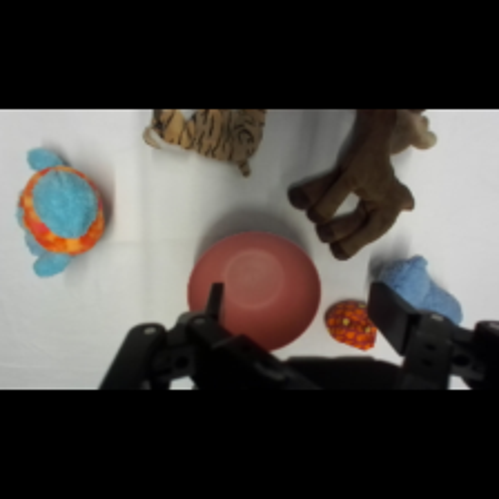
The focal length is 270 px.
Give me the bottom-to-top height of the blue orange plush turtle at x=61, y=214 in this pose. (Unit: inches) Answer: about 3.5 in
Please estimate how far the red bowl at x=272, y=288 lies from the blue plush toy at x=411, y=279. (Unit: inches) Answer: about 7.3 in
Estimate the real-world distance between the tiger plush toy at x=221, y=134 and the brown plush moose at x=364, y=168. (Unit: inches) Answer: about 6.7 in
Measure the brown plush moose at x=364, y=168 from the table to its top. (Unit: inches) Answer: about 2.6 in
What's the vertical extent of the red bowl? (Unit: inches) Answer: about 2.2 in
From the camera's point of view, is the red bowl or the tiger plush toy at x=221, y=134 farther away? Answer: the red bowl
